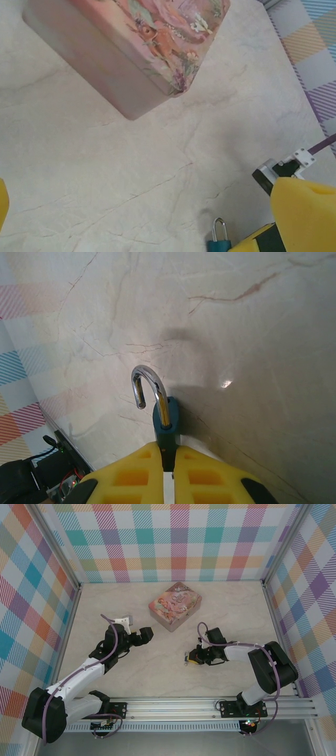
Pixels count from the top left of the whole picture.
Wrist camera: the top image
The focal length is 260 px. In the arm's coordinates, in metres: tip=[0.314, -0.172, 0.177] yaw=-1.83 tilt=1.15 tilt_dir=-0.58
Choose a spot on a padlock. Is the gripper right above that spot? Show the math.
Padlock: pixel (219, 240)
Going straight down, the gripper lands at: (19, 232)
Offset right in the image ≈ 0.226 m
Offset up in the image ≈ 0.004 m
Image right, in the arm's axes = (cos(yaw), sin(yaw)) = (cos(-1.83), sin(-1.83)) = (-0.256, -0.967)
Image up, in the arm's axes = (-sin(yaw), cos(yaw)) = (0.967, -0.256)
Move = offset right * image right + offset up * image up = 0.226 * (-0.256, -0.967) + 0.004 * (0.967, -0.256) = (-0.054, -0.220) m
Target = tip + move = (0.314, -0.172) + (-0.054, -0.220) = (0.260, -0.392) m
Length of the move = sqrt((-0.054)^2 + (-0.220)^2) = 0.227 m
Lined up (within 0.02 m)? 0.227 >= 0.02, so no
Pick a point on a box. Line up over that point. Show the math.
Box: pixel (128, 18)
Going straight down, the gripper lands at: (19, 232)
Offset right in the image ≈ 0.033 m
Offset up in the image ≈ 0.171 m
Image right, in the arm's axes = (cos(yaw), sin(yaw)) = (cos(-1.83), sin(-1.83)) = (-0.256, -0.967)
Image up, in the arm's axes = (-sin(yaw), cos(yaw)) = (0.967, -0.256)
Move = offset right * image right + offset up * image up = 0.033 * (-0.256, -0.967) + 0.171 * (0.967, -0.256) = (0.157, -0.076) m
Target = tip + move = (0.314, -0.172) + (0.157, -0.076) = (0.471, -0.248) m
Length of the move = sqrt(0.157^2 + (-0.076)^2) = 0.174 m
Lined up before moving (within 0.02 m)? 0.174 >= 0.02, so no
